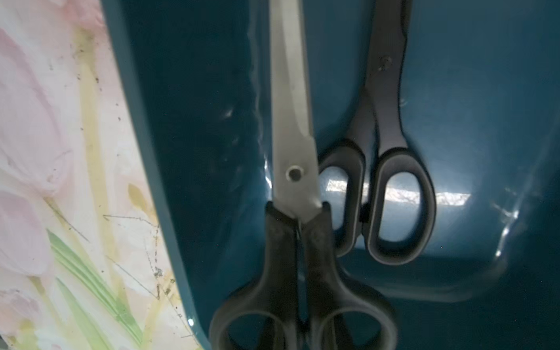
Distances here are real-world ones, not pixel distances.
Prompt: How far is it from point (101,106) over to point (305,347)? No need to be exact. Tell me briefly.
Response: ~17 centimeters

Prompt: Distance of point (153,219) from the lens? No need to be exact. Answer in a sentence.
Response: I'd say 19 centimeters.

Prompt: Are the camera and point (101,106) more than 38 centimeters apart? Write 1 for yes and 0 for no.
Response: 0

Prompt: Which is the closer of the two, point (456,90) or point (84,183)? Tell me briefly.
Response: Point (456,90).

